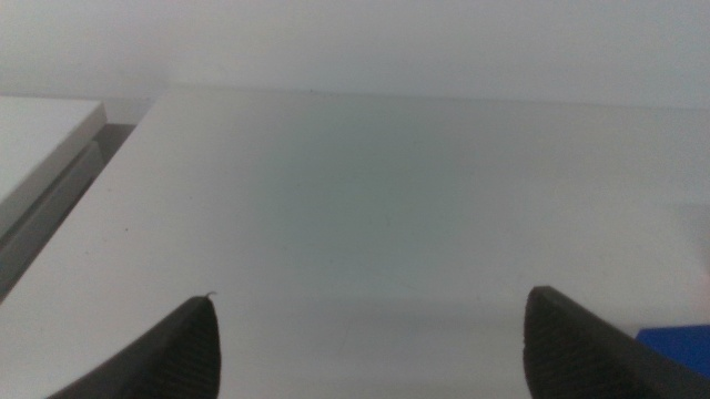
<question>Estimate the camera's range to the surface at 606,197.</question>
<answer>Approximately 44.7 cm</answer>
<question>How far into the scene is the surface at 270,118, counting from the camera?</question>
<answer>Approximately 54.5 cm</answer>
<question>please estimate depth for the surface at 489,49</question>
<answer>Approximately 57.9 cm</answer>
